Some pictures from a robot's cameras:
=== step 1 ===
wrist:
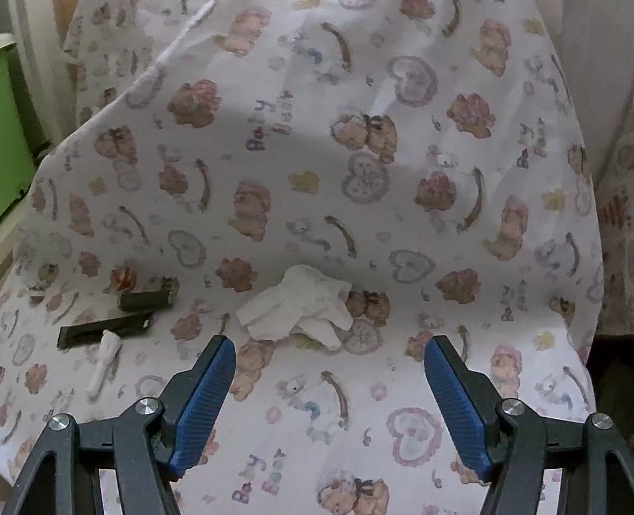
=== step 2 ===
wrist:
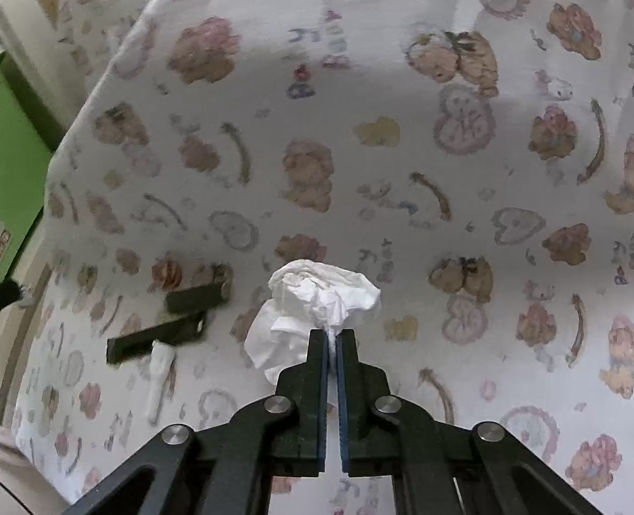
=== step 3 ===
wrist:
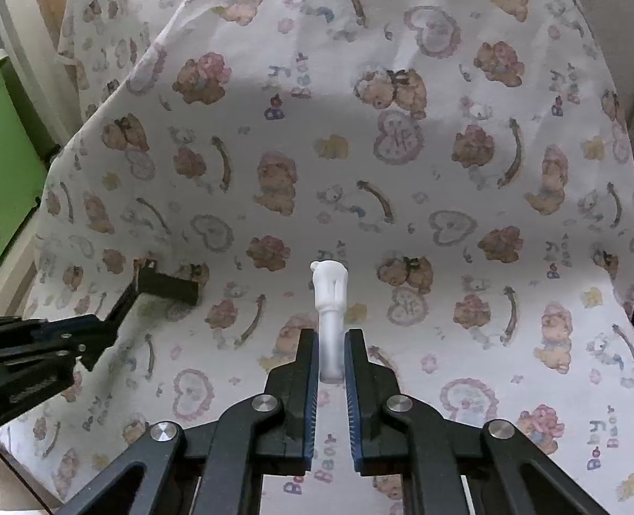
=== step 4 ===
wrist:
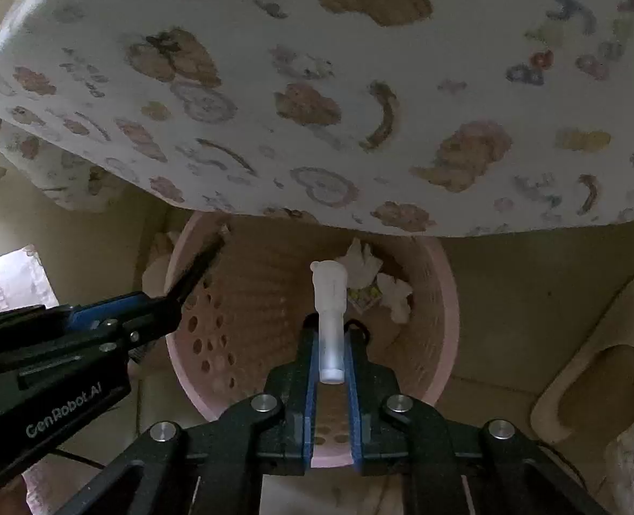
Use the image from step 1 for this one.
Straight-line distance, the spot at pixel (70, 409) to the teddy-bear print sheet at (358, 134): 11 in.
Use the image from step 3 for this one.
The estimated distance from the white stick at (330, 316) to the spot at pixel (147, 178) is 6 in.
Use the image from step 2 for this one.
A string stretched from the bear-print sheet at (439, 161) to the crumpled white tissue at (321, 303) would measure 3 in.
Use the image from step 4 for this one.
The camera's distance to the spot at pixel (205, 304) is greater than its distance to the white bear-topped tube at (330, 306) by 7 in.
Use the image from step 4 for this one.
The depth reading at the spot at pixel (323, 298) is 6 in.
